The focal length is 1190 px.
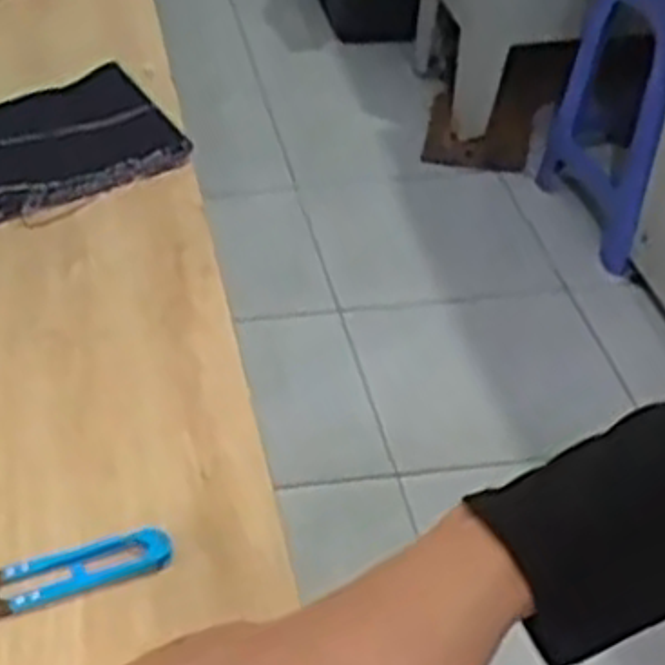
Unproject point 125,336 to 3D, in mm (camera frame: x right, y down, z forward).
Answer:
(-123, 2, 705)

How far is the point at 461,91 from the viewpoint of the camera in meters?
2.349

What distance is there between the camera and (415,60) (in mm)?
2660

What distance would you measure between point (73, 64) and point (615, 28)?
1404 mm

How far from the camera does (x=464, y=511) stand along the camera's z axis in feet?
1.465

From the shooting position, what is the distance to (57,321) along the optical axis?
0.716m

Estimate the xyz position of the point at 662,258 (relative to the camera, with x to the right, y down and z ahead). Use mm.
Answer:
(522, -113, 1982)

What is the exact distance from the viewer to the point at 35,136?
85.5 cm

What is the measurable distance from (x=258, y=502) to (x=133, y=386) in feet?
0.397

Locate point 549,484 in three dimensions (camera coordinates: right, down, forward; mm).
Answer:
(81, 58, 454)

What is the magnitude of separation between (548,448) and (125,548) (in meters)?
1.627

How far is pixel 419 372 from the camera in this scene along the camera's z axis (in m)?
2.063

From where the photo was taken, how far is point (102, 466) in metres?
0.605

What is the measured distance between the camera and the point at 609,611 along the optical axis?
459mm

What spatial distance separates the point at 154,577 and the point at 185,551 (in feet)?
0.063

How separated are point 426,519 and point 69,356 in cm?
109.8

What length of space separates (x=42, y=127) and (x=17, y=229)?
0.370 feet

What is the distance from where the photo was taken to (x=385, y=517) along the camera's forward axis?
167.5 centimetres
